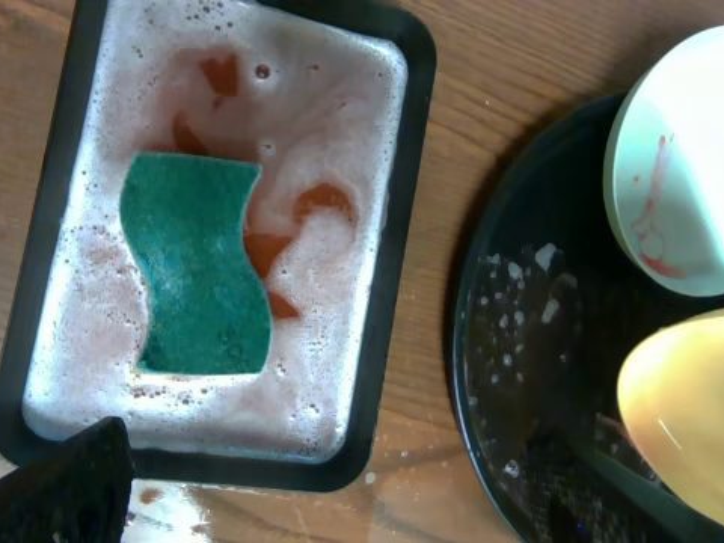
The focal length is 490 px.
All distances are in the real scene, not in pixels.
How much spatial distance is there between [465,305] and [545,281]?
0.07m

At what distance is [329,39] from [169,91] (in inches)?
3.97

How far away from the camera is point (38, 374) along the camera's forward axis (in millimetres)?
241

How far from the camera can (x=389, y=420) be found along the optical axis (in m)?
0.31

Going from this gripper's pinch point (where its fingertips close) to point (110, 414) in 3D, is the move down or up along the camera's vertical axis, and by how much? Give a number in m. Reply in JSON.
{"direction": "down", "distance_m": 0.043}

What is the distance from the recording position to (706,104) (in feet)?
1.21

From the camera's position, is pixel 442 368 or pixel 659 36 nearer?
pixel 442 368

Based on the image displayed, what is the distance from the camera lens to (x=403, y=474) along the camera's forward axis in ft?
1.04

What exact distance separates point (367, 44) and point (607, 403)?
29.6cm

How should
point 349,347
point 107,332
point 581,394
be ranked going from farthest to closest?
point 581,394, point 349,347, point 107,332

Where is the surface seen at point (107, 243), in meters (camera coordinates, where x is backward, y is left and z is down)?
(-0.252, 0.136, -0.015)

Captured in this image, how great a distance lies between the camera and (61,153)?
245mm

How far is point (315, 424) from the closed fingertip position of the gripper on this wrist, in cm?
20.4

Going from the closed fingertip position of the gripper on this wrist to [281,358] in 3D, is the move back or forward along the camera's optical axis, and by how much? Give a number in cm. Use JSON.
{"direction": "forward", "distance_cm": 18.8}

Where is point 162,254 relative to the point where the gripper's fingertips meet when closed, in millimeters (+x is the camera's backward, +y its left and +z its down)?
(-154, 97, -43)

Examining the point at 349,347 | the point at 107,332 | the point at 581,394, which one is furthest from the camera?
the point at 581,394

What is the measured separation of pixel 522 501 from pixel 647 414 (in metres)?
0.10

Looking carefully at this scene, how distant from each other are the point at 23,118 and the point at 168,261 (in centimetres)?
10.9

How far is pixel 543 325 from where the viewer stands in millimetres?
343

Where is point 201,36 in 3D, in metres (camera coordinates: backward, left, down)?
(-0.268, 0.090, -0.132)

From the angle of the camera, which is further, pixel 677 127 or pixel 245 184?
pixel 677 127

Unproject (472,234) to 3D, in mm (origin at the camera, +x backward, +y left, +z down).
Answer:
(-332, -73, -25)

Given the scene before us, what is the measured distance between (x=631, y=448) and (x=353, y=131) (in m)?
0.30

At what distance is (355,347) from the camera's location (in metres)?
0.30

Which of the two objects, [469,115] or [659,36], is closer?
[469,115]

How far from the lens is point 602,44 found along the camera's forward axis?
371mm

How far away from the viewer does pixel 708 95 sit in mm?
366
